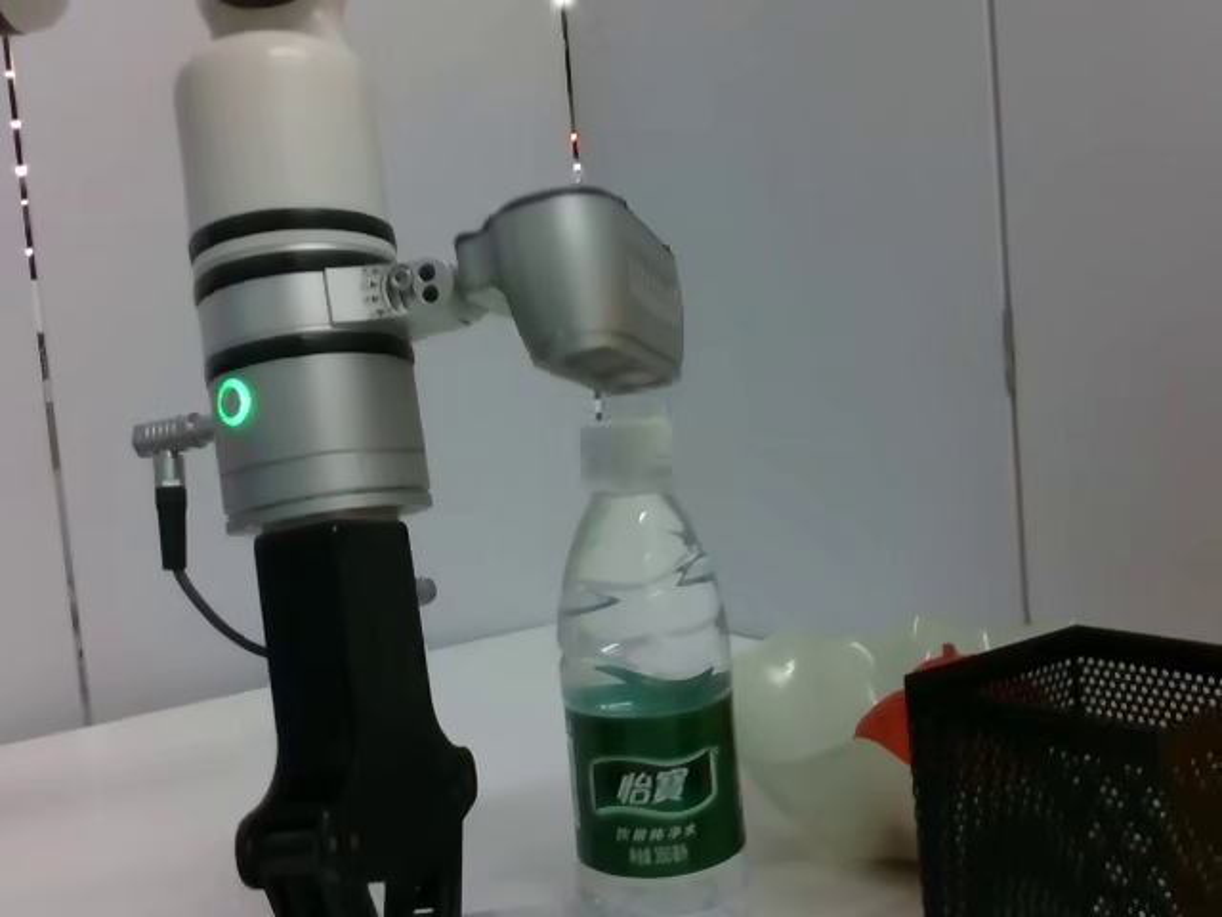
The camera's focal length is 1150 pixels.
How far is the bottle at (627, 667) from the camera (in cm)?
38.6
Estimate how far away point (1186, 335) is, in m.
0.555
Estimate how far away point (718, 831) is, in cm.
38.7
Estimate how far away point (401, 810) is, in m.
0.320
